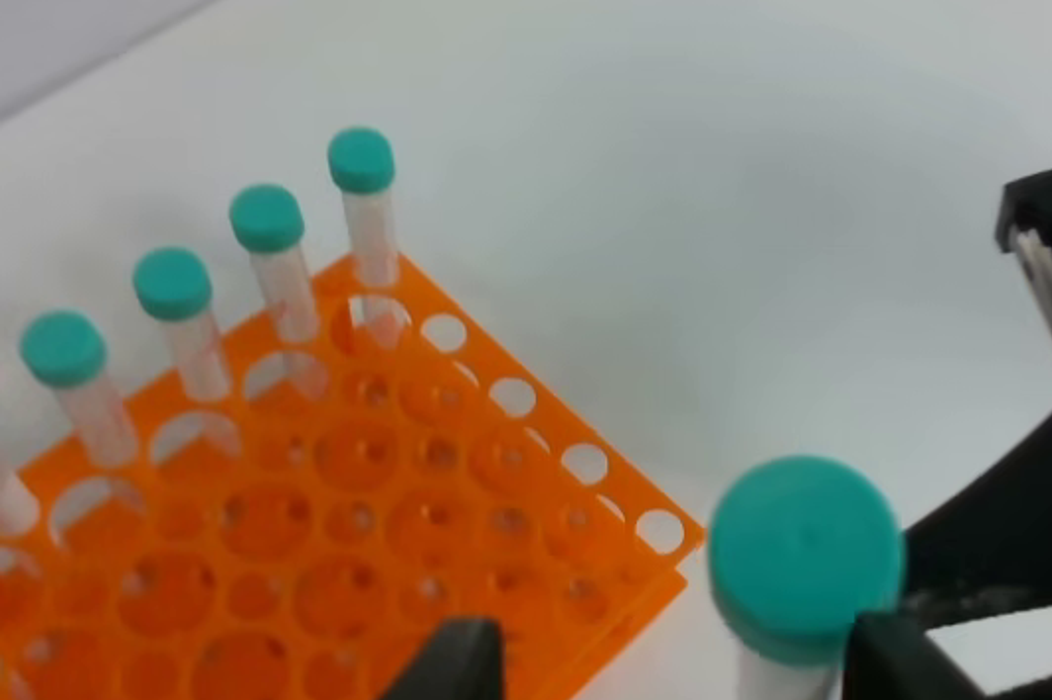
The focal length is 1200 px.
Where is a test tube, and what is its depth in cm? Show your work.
Pixel: (805, 544)
Edge pixels: (721, 618), (900, 582)
Size in pixels = √((900 - 721)² + (618 - 582)²) = 183 px
True size ≈ 1.8 cm
Depth = focal length · true size / size in pixels = 1200 · 1.8 / 183 = 11.8 cm
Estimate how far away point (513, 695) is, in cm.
38.3
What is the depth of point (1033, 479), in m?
0.200
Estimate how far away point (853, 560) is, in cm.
12.1
